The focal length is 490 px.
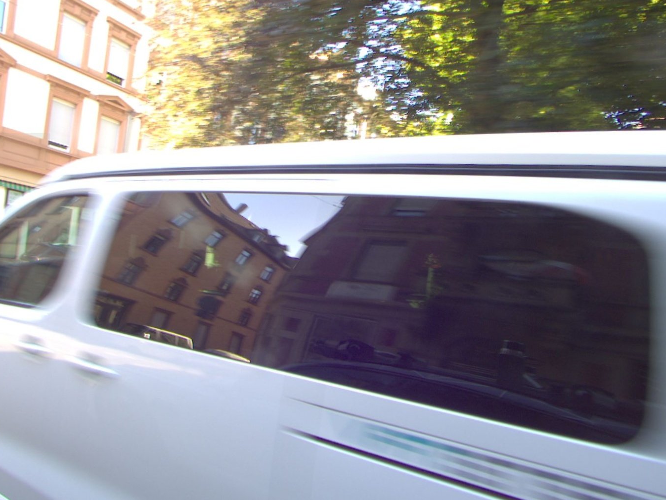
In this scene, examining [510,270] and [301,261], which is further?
[301,261]

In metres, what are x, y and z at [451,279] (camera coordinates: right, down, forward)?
(0.30, 0.08, 1.28)

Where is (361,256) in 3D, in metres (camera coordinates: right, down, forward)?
(0.09, 0.02, 1.58)

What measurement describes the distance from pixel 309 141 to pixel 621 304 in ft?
3.14

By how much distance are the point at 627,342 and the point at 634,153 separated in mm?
433

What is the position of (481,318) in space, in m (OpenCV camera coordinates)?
(0.36, 0.16, 1.23)

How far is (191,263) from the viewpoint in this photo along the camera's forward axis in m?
1.70

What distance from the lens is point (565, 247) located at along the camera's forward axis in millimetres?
1198

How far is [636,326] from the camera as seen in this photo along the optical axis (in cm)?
106

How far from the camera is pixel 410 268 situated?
132cm

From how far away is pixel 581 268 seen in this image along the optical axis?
115 cm

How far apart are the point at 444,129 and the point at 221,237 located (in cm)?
83

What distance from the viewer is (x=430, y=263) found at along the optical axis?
4.54 feet

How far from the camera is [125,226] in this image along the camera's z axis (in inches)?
78.0

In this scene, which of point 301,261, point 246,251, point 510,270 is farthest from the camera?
point 246,251

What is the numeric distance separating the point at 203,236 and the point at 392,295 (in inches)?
29.4

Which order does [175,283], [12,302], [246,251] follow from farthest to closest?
[12,302] > [175,283] > [246,251]

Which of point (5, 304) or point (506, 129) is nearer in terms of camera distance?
point (506, 129)

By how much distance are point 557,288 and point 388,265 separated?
44cm

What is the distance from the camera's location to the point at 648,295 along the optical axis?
1168mm

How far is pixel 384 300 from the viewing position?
135cm

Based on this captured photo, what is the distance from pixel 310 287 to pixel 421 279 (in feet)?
1.30
